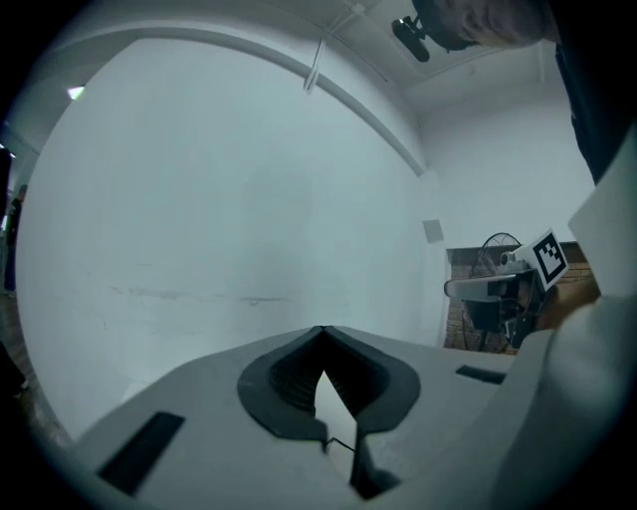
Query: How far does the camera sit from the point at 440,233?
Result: 1129 mm
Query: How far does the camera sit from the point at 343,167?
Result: 641 mm
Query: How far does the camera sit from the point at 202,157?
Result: 328 mm
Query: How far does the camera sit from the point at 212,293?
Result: 352 mm
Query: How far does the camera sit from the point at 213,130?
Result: 336 mm
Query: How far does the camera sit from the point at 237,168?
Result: 390 mm
